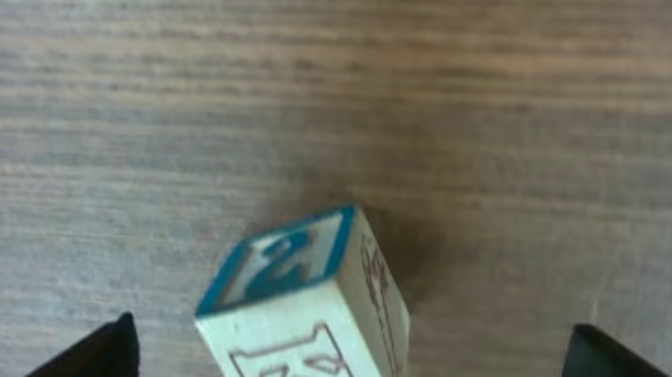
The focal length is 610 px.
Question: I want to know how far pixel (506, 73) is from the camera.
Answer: about 112 millimetres

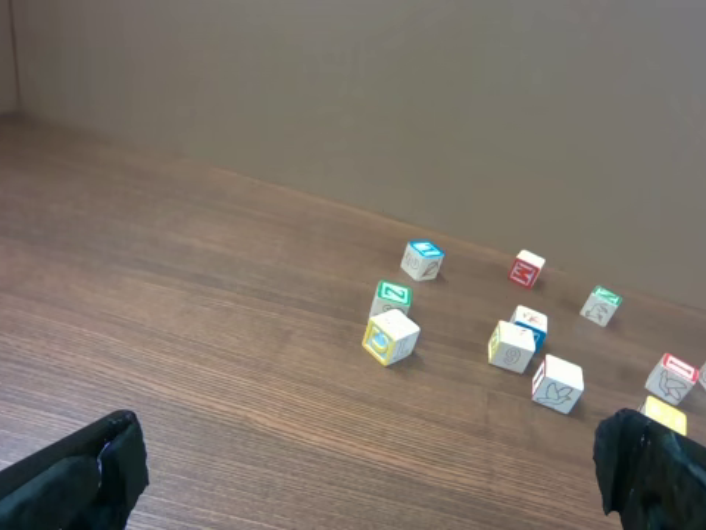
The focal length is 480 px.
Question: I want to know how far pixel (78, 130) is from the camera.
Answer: about 649 millimetres

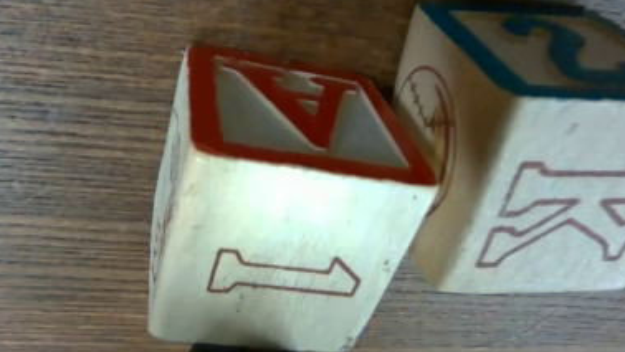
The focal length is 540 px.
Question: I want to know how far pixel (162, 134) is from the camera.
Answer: about 86 millimetres

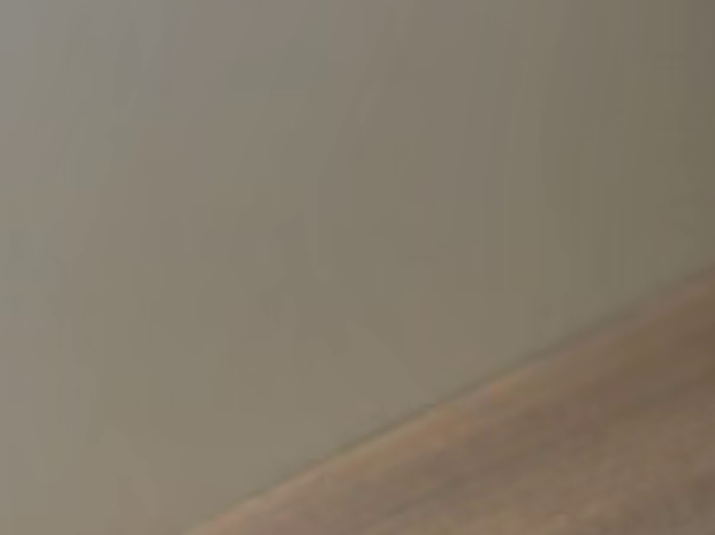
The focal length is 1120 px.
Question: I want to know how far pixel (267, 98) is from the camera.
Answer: about 592 millimetres

